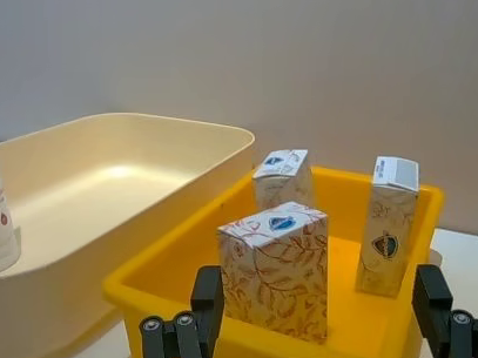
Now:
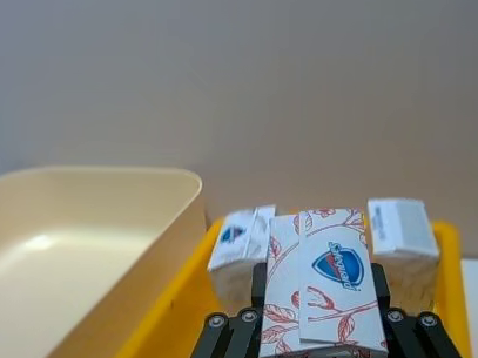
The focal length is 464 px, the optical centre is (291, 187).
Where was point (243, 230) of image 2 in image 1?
[282, 159]
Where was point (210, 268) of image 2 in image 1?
[255, 177]
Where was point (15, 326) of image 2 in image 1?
[96, 222]
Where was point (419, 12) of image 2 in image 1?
[442, 23]
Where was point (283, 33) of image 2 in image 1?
[335, 27]
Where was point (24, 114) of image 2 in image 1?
[123, 67]
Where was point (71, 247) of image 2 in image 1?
[140, 178]
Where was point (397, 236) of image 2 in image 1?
[391, 176]
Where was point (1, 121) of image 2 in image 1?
[104, 71]
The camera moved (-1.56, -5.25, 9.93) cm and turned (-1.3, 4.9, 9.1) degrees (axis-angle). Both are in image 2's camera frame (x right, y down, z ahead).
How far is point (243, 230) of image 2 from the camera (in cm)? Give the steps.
Match in image 1: (282, 159)
Lens distortion: small
With the camera's turn undone = (282, 159) rotated by (1.3, -4.9, -9.1) degrees = (237, 153)
Disparity in y = 153 - 230 = -77 px
Pixels from centre = 153 - 187 = -34 px
Depth = (focal length * move down - pixels from centre * move ahead) / disparity = (464 * (-5.25) - (-34) * 9.93) / (-77) = (-2436 - (-337.62)) / (-77) = -2098.38 / (-77) = 27.3 cm
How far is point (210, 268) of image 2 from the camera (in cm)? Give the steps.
Match in image 1: (255, 177)
Lens distortion: small
With the camera's turn undone = (255, 177) rotated by (1.3, -4.9, -9.1) degrees = (213, 175)
Disparity in y = 175 - 268 = -93 px
Pixels from centre = 175 - 187 = -12 px
Depth = (focal length * move down - pixels from centre * move ahead) / disparity = (464 * (-5.25) - (-12) * 9.93) / (-93) = (-2436 - (-119.16)) / (-93) = -2316.84 / (-93) = 24.9 cm
